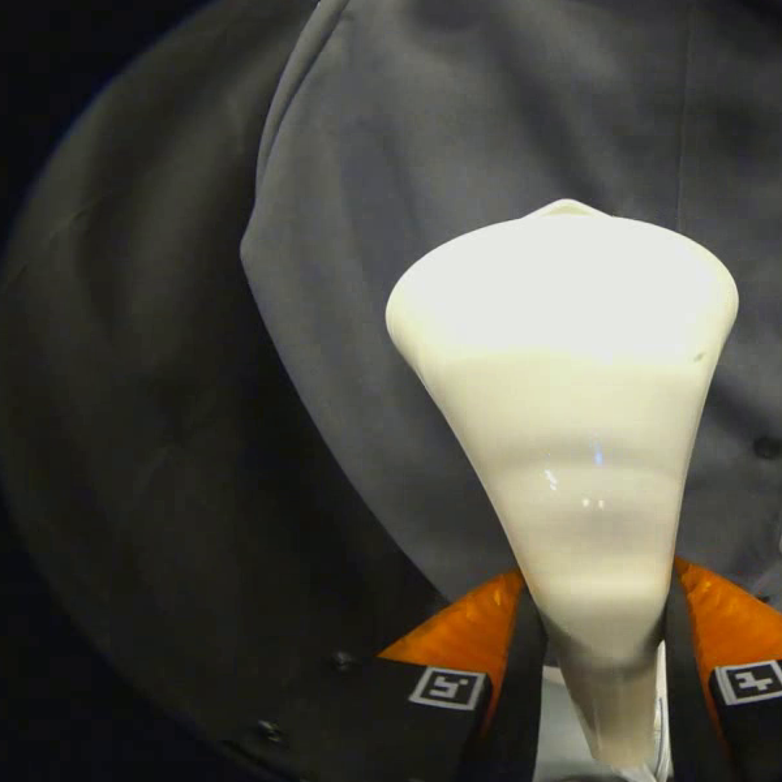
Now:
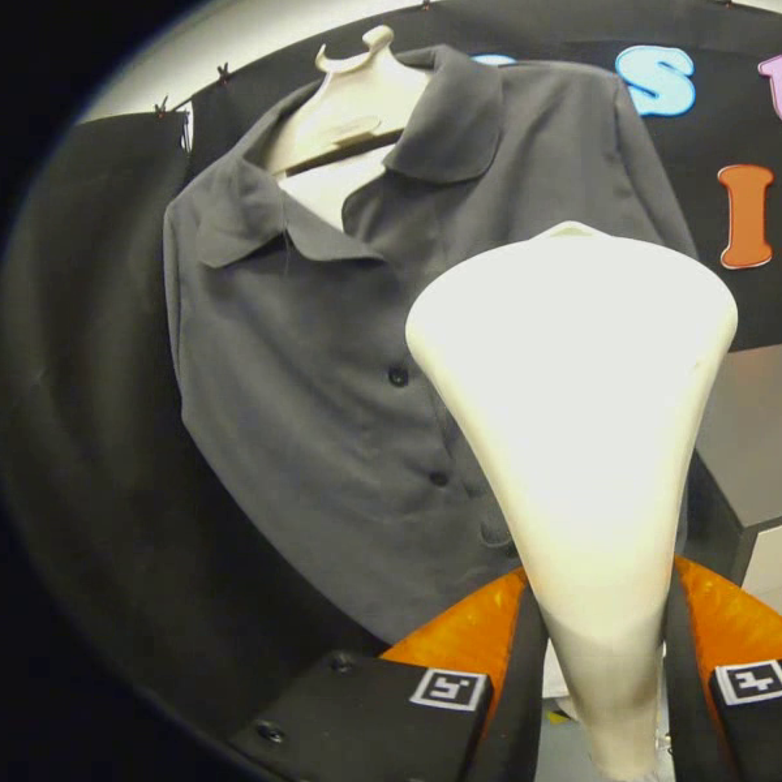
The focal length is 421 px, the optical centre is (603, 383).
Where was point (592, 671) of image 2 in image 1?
moved
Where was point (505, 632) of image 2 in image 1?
on the gripper
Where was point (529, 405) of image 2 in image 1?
moved
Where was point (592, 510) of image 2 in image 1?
moved
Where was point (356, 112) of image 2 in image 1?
out of view
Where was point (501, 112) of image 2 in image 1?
out of view
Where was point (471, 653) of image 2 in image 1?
on the gripper
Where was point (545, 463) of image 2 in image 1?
moved
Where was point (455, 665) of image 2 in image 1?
on the gripper
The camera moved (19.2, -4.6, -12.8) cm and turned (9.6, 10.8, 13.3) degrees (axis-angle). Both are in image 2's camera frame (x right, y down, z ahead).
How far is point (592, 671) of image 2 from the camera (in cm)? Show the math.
Match in image 1: it moved, so can't triangulate
Depth: about 10.4 cm
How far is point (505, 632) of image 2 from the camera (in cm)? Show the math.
Match in image 1: it moves with the camera, so can't triangulate
Depth: about 9.0 cm
